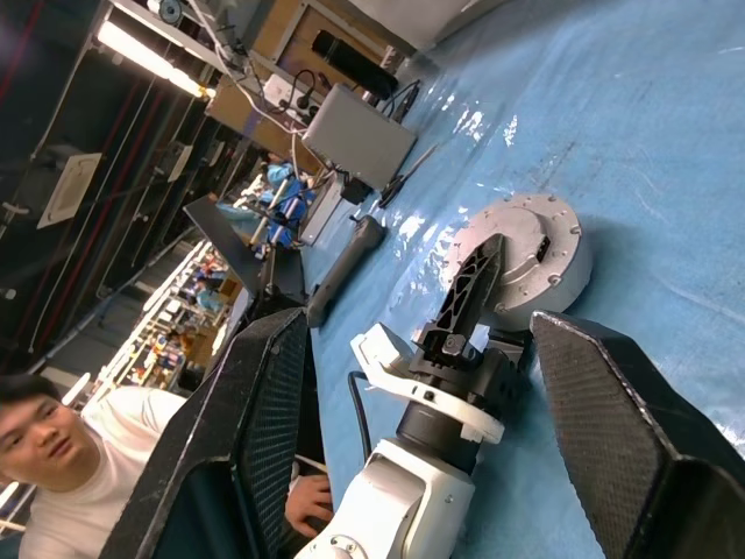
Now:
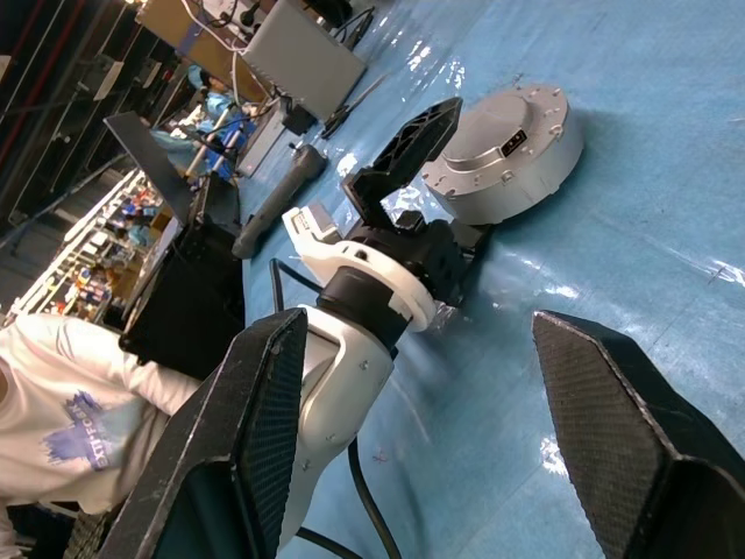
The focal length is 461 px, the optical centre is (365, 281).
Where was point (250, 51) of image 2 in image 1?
[310, 136]
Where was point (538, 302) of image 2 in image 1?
hidden
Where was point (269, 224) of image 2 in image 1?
[334, 293]
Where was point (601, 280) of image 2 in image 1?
[681, 357]
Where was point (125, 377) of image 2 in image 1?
hidden
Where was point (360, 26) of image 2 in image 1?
[407, 98]
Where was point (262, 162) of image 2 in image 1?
[322, 230]
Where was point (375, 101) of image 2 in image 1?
[428, 171]
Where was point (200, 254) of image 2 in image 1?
hidden
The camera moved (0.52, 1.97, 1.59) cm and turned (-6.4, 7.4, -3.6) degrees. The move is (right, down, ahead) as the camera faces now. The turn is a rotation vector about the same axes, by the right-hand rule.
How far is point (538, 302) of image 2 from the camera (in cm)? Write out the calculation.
In image 1: hidden, so can't triangulate
Depth by eye ≈ 24.1 cm
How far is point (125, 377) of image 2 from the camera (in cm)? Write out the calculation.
In image 1: hidden, so can't triangulate
Depth by eye ≈ 97.8 cm
